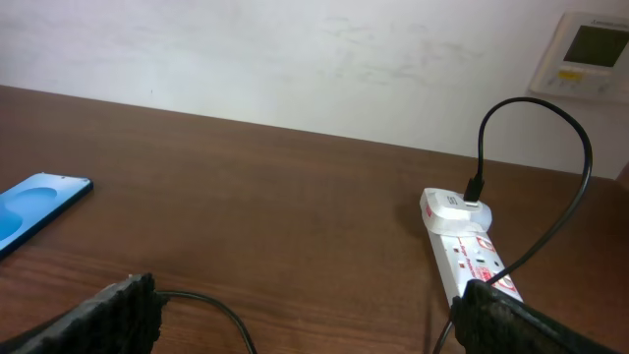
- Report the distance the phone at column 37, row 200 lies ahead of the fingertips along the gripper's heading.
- Something like 23.3 cm.
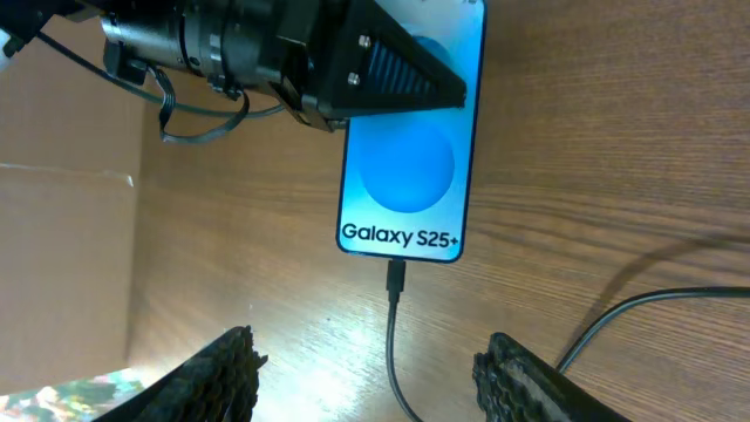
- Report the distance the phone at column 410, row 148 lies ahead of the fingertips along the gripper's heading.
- Something like 15.2 cm.
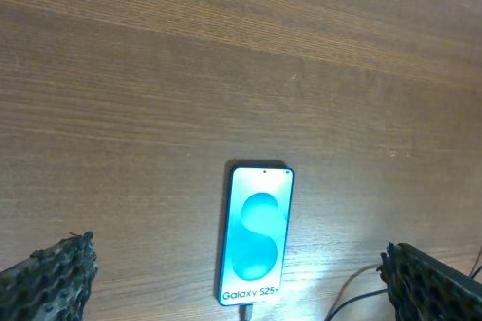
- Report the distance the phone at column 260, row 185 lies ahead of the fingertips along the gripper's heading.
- Something like 21.8 cm.
